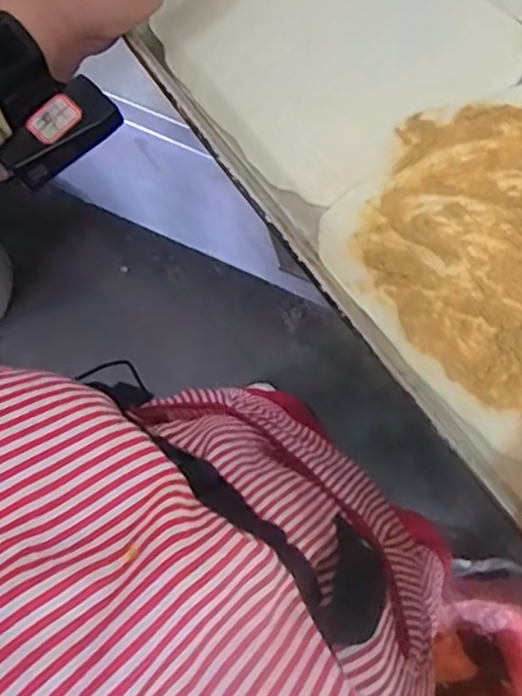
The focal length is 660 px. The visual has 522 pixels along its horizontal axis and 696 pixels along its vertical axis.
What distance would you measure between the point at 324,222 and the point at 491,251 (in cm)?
10.2

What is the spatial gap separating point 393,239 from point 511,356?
0.10 meters

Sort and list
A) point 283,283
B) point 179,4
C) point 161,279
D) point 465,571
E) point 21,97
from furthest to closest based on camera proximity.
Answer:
point 161,279 → point 283,283 → point 465,571 → point 179,4 → point 21,97

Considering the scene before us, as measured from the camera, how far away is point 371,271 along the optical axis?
1.273ft

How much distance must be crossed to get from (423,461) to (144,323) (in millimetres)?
644

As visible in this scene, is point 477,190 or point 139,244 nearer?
point 477,190

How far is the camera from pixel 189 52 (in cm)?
42.4

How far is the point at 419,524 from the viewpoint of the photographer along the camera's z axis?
75.9 cm

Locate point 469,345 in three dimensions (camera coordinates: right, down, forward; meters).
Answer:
(0.123, -0.002, 0.378)

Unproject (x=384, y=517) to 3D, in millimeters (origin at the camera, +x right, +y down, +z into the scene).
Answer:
(85, 112, 455)

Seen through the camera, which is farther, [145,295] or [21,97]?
[145,295]

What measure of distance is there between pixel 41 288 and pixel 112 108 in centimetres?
105.6

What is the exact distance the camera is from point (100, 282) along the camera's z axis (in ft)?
4.55

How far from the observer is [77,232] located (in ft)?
4.35

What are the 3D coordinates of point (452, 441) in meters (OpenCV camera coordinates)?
(0.102, 0.048, 0.347)

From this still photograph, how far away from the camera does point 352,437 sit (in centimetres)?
130.5

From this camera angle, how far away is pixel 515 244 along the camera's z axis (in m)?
0.38

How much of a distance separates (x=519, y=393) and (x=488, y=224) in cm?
10.2

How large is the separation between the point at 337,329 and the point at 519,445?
91.5cm

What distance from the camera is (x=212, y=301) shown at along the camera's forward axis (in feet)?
4.63

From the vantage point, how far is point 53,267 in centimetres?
135.5

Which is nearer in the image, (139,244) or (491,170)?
(491,170)

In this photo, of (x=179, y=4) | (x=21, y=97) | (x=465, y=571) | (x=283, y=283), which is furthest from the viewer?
(x=283, y=283)
